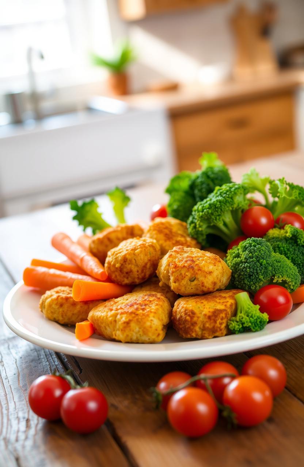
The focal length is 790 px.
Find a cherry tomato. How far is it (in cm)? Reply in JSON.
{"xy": [249, 400], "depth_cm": 43.5}
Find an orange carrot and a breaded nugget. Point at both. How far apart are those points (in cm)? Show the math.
Orange carrot: pixel (50, 278), depth ≈ 58.9 cm
Breaded nugget: pixel (133, 318), depth ≈ 49.0 cm
Difference across the image ≈ 6.6 cm
Depth difference = 58.9 - 49.0 = 9.9 cm
Distance = √(difference across the image² + depth difference²) = √(6.6² + 9.9²) = 11.9 cm
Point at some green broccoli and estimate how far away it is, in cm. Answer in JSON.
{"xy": [260, 266], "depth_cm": 51.7}
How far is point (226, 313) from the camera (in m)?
0.49
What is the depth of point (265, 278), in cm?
51.6
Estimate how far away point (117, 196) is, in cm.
69.5
